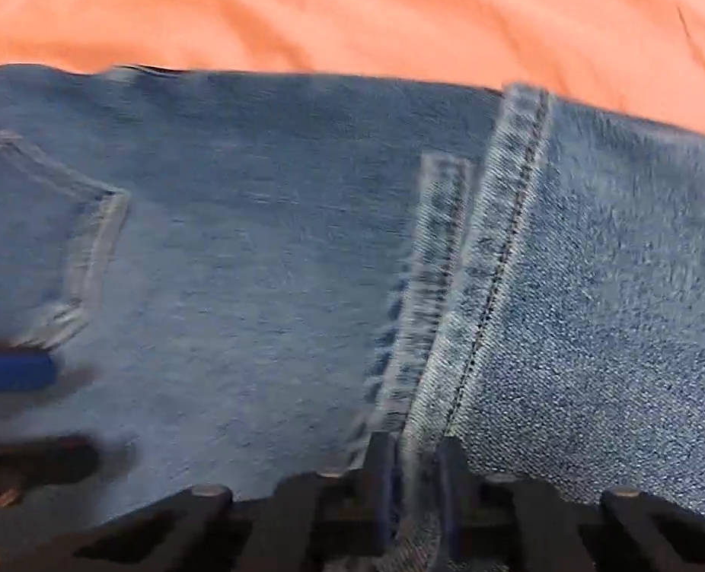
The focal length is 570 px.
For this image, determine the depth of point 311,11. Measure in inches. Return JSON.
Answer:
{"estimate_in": 11.9}
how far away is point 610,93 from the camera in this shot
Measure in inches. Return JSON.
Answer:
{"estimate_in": 8.9}
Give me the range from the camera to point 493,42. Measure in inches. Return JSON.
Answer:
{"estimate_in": 10.1}
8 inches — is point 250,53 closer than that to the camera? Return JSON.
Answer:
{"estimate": false}
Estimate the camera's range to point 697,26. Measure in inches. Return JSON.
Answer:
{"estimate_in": 9.3}
